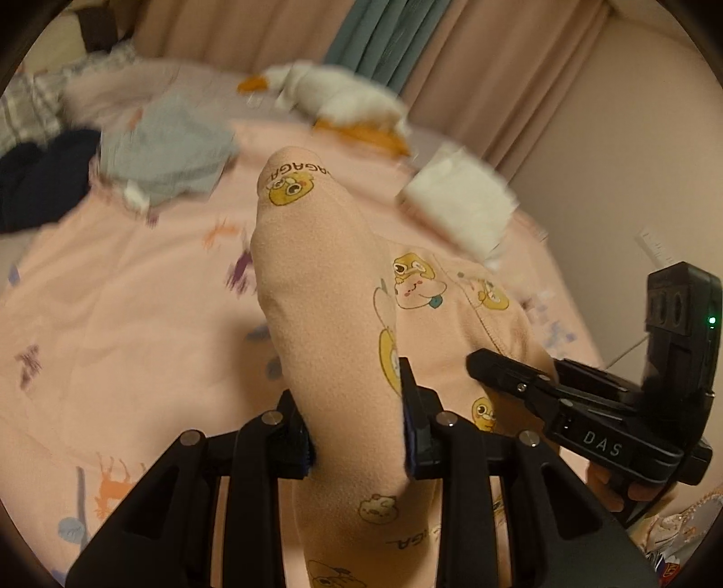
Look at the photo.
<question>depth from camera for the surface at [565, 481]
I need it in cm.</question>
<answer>Estimated at 4.6 centimetres.</answer>
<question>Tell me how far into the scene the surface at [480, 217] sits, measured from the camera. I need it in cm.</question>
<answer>The depth is 58.1 centimetres.</answer>
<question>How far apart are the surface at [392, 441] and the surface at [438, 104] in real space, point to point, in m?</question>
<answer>My estimate is 1.497 metres.</answer>
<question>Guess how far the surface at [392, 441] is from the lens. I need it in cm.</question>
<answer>The camera is 7.6 centimetres from the surface at [392, 441].</answer>
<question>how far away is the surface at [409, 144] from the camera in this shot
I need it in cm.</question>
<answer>72.9 centimetres or so.</answer>
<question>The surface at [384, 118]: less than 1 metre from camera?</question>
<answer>Yes.</answer>
